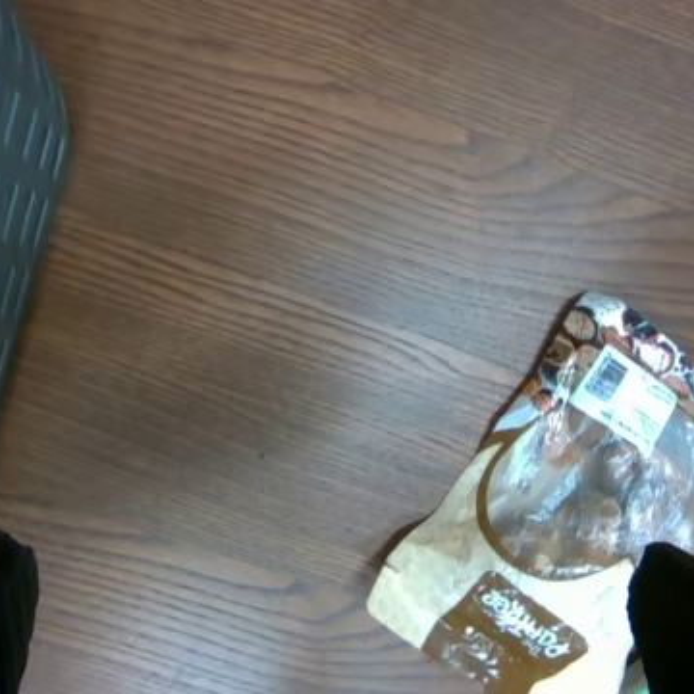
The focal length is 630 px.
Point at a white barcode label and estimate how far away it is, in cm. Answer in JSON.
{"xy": [623, 398], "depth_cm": 34.6}
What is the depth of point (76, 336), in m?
0.362
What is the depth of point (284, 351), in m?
0.368
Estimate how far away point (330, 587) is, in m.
0.377
